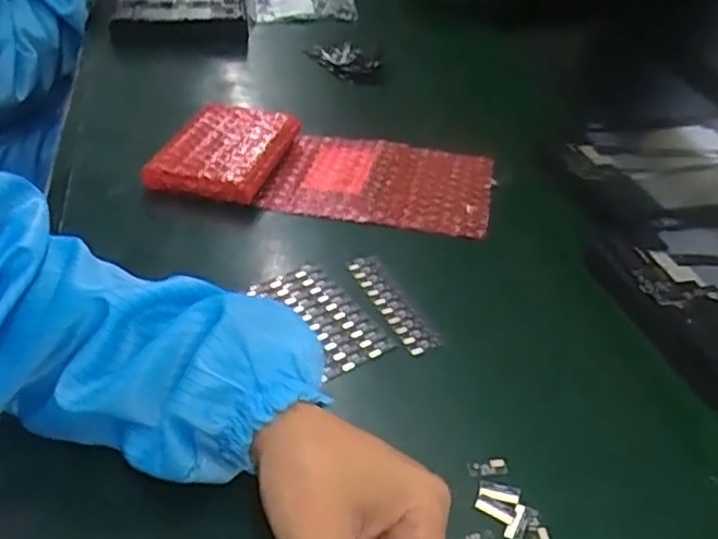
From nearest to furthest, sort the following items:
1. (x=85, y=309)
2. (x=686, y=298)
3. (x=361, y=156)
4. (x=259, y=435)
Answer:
1. (x=259, y=435)
2. (x=85, y=309)
3. (x=686, y=298)
4. (x=361, y=156)

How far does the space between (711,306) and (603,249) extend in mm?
79

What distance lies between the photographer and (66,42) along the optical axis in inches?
31.15

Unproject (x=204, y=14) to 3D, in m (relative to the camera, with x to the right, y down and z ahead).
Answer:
(-0.190, -0.314, 0.848)

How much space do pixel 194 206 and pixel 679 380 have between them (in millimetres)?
370

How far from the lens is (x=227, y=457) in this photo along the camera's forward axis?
0.332 meters

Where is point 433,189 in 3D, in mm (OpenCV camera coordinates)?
(63, -68, 580)

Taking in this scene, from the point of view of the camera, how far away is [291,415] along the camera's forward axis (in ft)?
0.976

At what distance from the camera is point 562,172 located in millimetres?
635

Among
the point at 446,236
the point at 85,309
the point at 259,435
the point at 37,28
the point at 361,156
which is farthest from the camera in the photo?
the point at 37,28

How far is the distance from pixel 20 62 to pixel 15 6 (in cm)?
8.1

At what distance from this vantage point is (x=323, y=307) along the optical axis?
18.29 inches

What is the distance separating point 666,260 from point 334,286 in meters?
0.239

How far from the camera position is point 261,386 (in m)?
0.302

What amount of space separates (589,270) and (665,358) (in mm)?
84

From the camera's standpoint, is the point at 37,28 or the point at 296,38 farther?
the point at 296,38

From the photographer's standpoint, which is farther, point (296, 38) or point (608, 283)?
point (296, 38)

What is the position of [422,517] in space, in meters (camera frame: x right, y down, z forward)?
(0.026, 0.101, 0.280)

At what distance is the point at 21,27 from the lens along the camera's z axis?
0.753 metres

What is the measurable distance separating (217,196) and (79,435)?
24.6 centimetres

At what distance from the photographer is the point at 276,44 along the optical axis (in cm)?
99.0

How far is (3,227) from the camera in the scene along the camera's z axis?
373 mm

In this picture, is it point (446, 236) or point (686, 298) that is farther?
point (446, 236)
